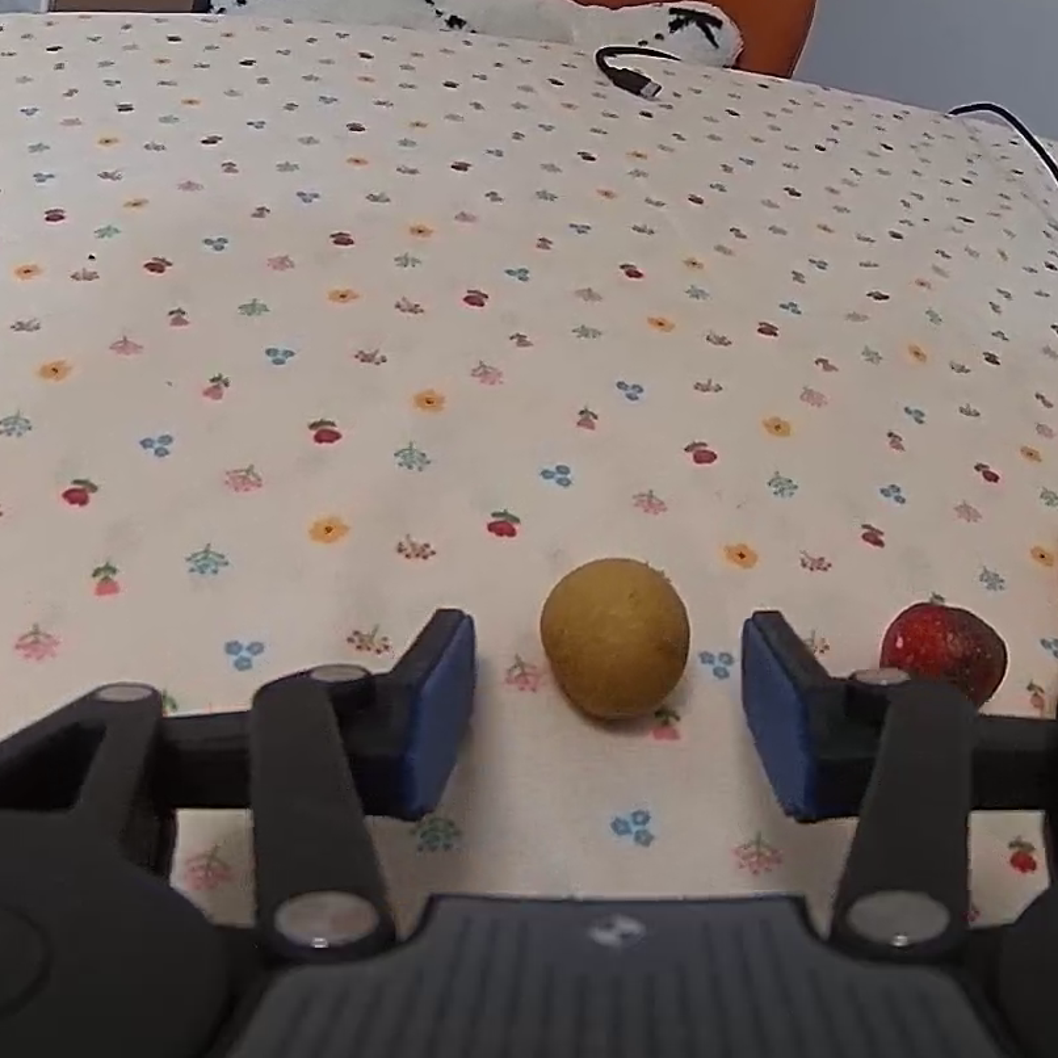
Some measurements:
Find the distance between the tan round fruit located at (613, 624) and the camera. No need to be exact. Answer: Roughly 16 centimeters
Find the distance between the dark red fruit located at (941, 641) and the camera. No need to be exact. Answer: Roughly 17 centimeters
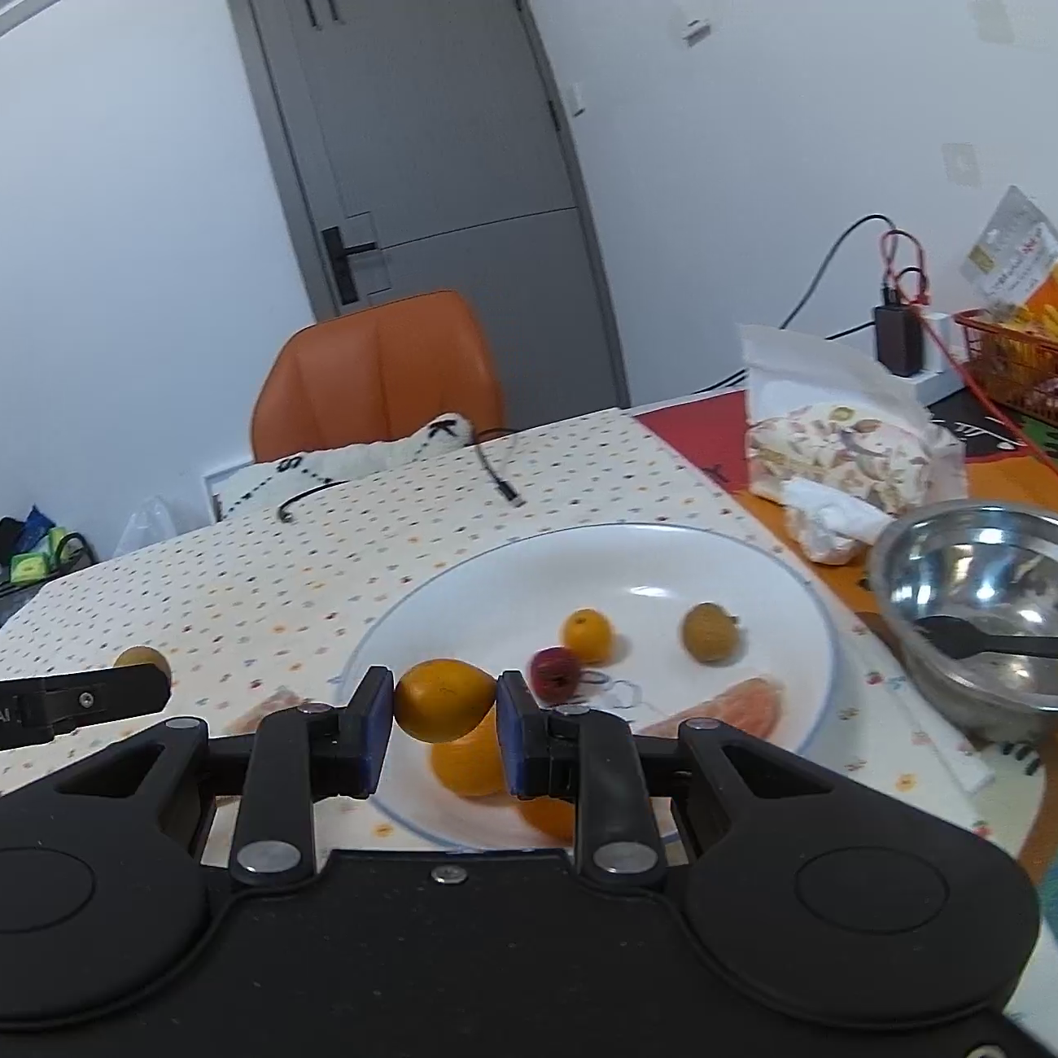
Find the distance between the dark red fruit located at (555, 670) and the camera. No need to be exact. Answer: Roughly 25 centimeters
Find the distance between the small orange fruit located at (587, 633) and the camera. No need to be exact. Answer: Roughly 27 centimeters
